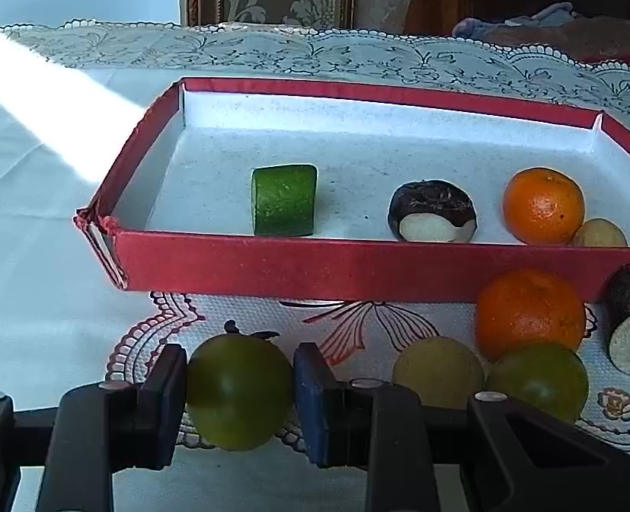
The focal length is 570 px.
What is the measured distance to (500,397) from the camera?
0.10 metres

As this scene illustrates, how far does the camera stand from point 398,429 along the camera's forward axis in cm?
8.8

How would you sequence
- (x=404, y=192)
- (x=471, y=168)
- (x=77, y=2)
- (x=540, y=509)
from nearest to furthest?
(x=540, y=509)
(x=404, y=192)
(x=471, y=168)
(x=77, y=2)

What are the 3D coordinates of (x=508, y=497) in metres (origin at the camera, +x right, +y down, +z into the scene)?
(0.026, 0.032, 0.068)

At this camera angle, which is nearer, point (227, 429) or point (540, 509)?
point (540, 509)

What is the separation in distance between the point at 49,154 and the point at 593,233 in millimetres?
310

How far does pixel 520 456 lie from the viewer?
0.08 metres

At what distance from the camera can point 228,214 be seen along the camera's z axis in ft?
0.92

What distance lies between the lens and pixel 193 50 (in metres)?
0.56

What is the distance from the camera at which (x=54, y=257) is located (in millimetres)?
235

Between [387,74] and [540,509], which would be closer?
[540,509]

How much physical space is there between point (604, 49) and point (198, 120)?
4.525 feet

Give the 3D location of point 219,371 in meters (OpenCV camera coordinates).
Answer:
(-0.024, 0.030, 0.143)

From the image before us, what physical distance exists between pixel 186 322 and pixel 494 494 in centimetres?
15.6

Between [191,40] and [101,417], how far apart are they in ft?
1.93

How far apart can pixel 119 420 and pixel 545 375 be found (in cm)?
12.7

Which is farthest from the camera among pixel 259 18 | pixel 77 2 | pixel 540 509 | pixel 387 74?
pixel 259 18

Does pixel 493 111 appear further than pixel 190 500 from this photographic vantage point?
Yes

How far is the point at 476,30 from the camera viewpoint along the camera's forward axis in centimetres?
118.5

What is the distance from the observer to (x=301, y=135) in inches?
14.44

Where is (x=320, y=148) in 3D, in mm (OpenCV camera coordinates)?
(4, -67, 354)

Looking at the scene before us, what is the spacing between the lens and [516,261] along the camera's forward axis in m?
0.21
